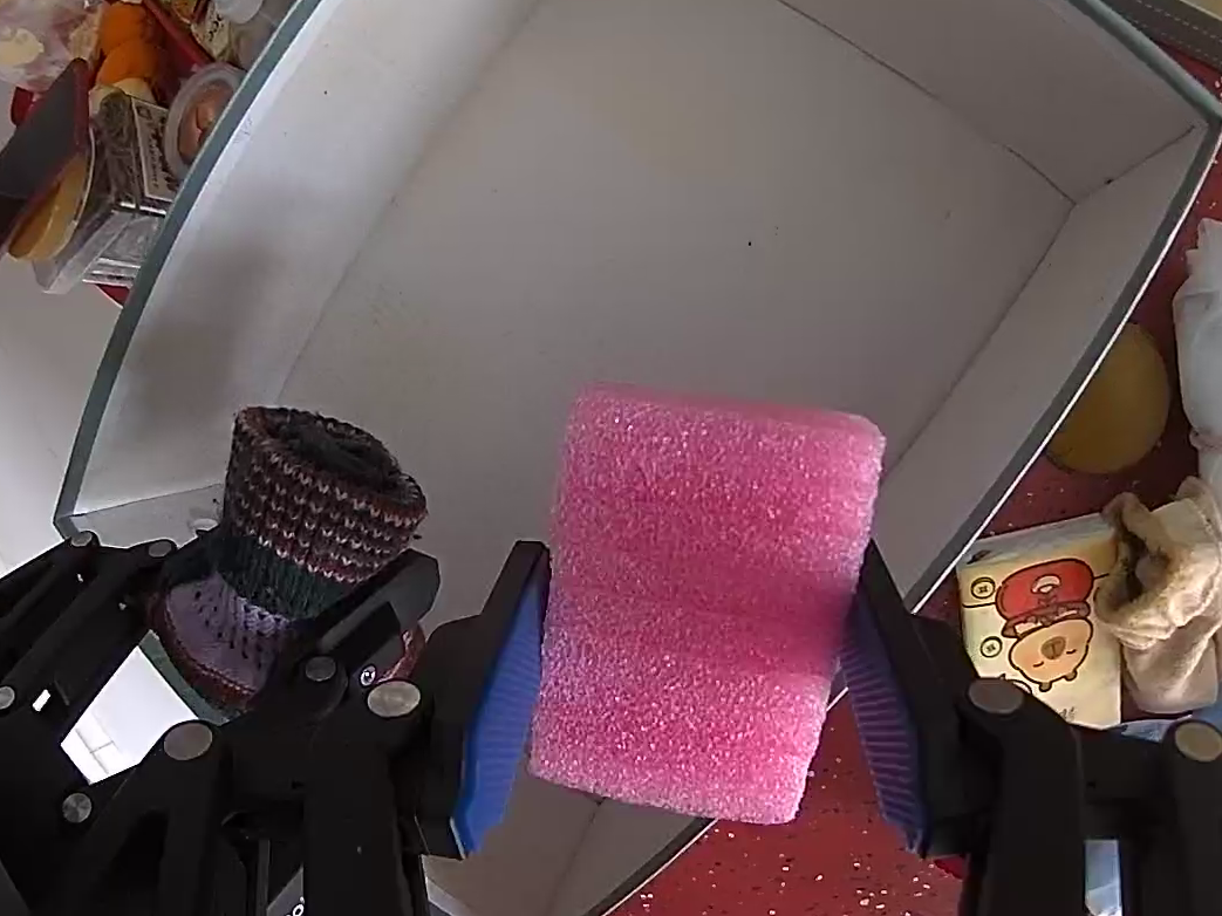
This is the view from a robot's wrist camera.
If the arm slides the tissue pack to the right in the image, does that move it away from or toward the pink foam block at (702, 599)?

Away from.

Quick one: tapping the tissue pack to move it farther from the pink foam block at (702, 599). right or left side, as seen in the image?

Left.

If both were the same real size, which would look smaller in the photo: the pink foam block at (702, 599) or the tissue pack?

The tissue pack.

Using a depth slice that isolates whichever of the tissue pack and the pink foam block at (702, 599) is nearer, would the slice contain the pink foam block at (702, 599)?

Yes.

